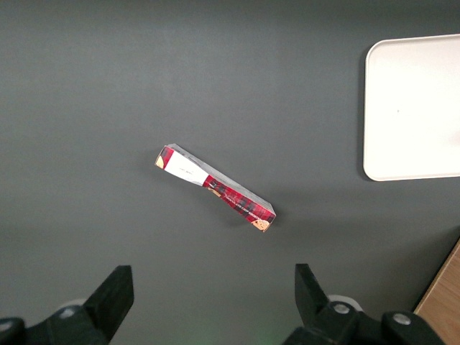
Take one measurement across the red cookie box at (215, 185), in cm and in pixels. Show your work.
Actual size ≈ 23.8 cm
Edges: (160, 151), (272, 221)
Apparent size = sqrt((272 - 160)^2 + (221 - 151)^2) = 132 px
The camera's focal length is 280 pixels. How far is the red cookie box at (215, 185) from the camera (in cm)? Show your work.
Depth = focal length * actual size / apparent size = 280 * 23.8 / 132 = 50.5 cm
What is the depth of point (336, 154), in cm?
56.4
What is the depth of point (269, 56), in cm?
53.2
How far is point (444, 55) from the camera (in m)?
0.518
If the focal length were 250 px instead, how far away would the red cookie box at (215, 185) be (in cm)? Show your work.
Depth = focal length * actual size / apparent size = 250 * 23.8 / 132 = 45.1 cm
